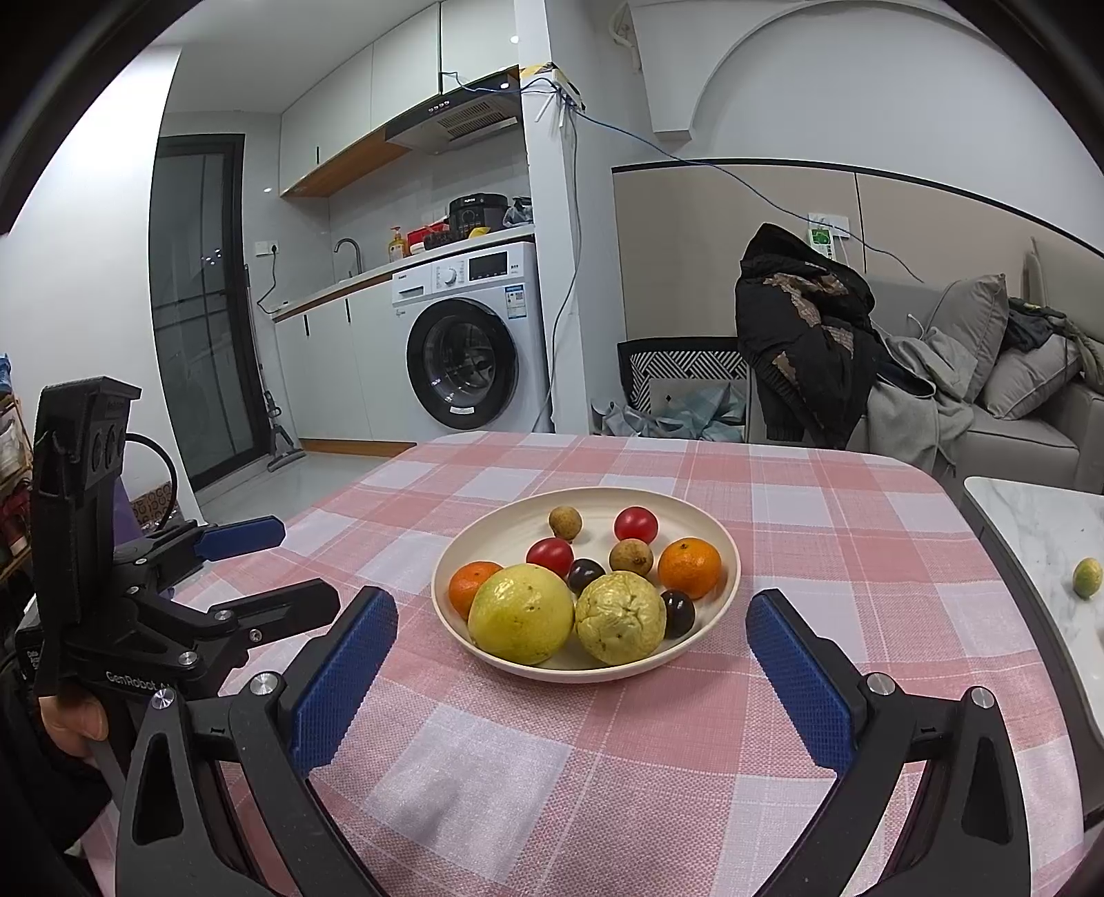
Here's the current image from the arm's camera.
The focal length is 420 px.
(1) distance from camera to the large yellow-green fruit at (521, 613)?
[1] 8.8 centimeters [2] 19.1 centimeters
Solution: 2
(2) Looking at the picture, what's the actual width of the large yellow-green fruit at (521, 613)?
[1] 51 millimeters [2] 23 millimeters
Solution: 1
